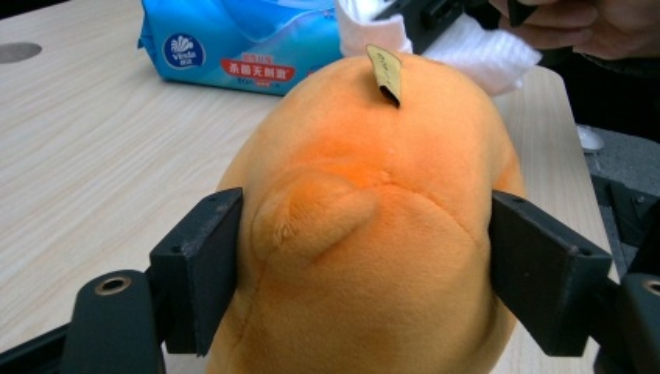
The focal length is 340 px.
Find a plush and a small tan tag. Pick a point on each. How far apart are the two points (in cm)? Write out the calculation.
Plush: at (368, 175), depth ≈ 6.9 cm
Small tan tag: at (393, 81), depth ≈ 7.8 cm
Offset in the image plane ≈ 2.3 cm
Depth offset = 7.8 − 6.9 = 0.9 cm
Straight-line distance = √(offset in the image plane² + depth offset²) = √(2.3² + 0.9²) = 2.5 cm
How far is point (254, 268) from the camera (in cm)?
7.6
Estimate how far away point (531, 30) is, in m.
0.188
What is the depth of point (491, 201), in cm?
8.5
